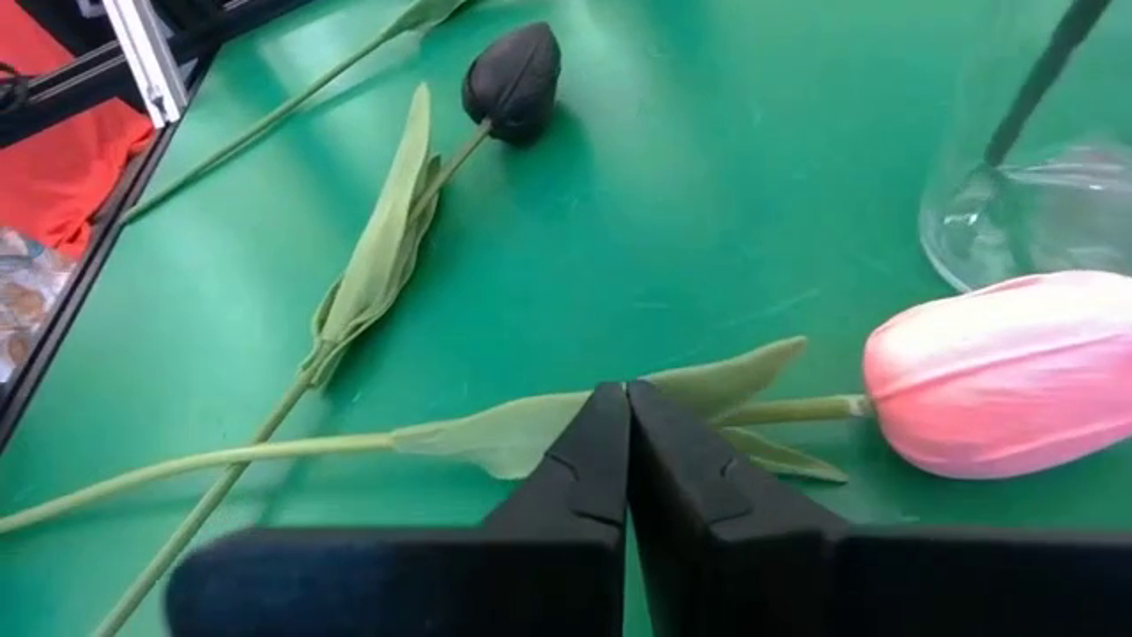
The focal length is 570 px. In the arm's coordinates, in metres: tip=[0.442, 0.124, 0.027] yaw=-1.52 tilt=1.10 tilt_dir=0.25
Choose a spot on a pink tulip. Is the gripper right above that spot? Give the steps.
Pink tulip: pixel (1009, 374)
Going straight down, the gripper lands at: (655, 473)
Offset right in the picture ≈ 0.064 m
Offset up in the picture ≈ -0.004 m
Picture right, in the arm's axes = (cos(yaw), sin(yaw)) = (cos(-1.52), sin(-1.52)) = (0.051, -0.999)
Picture up, in the arm's axes = (-sin(yaw), cos(yaw)) = (0.999, 0.051)
Move = offset right × picture right + offset up × picture up = 0.064 × (0.051, -0.999) + (-0.004) × (0.999, 0.051) = (-0.001, -0.064) m
New position = tip + move = (0.442, 0.124) + (-0.001, -0.064) = (0.441, 0.060) m
Distance to move = √((-0.001)² + (-0.064)²) = 0.064 m
Lined up (within 0.02 m)? 0.064 ≥ 0.02, so no
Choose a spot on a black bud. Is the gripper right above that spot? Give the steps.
Black bud: pixel (515, 80)
Going straight down, the gripper lands at: (655, 473)
Offset right in the picture ≈ -0.030 m
Offset up in the picture ≈ 0.140 m
Picture right, in the arm's axes = (cos(yaw), sin(yaw)) = (cos(-1.52), sin(-1.52)) = (0.051, -0.999)
Picture up, in the arm's axes = (-sin(yaw), cos(yaw)) = (0.999, 0.051)
Move = offset right × picture right + offset up × picture up = -0.030 × (0.051, -0.999) + 0.140 × (0.999, 0.051) = (0.138, 0.037) m
New position = tip + move = (0.442, 0.124) + (0.138, 0.037) = (0.580, 0.161) m
Distance to move = √(0.138² + 0.037²) = 0.143 m
Lined up (within 0.02 m)? 0.143 ≥ 0.02, so no
